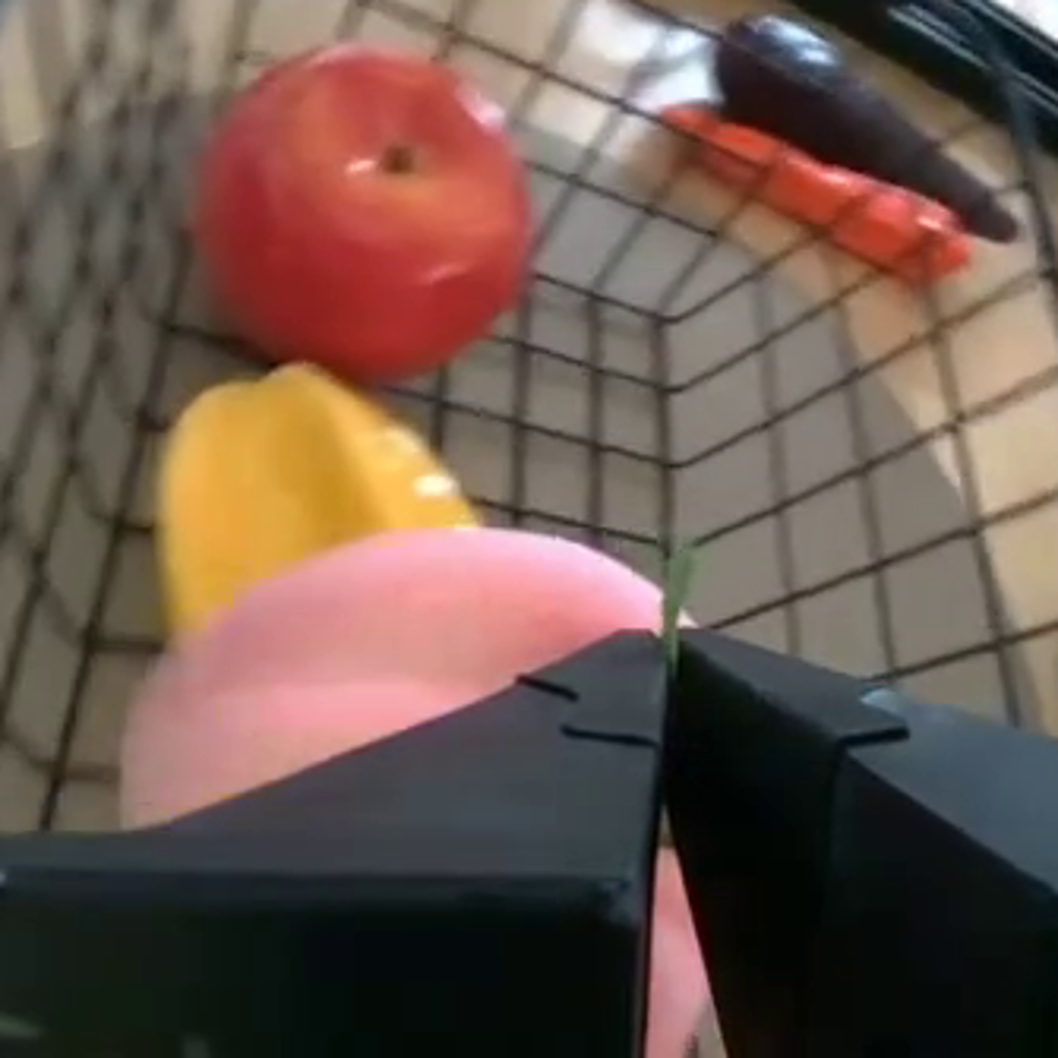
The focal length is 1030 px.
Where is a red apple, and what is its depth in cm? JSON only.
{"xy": [361, 222], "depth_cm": 22.4}
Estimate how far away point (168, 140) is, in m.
0.297
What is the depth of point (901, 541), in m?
0.372
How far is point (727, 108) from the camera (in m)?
0.421
